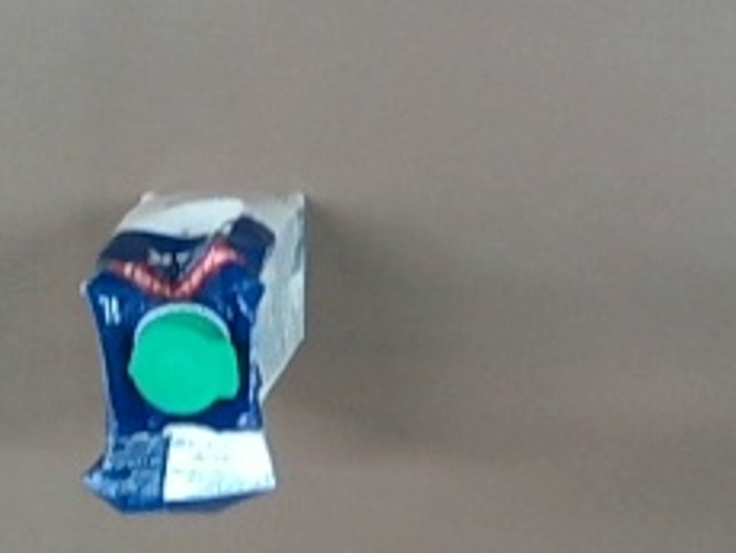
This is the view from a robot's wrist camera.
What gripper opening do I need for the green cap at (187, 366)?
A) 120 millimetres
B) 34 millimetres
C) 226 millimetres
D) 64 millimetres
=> B)
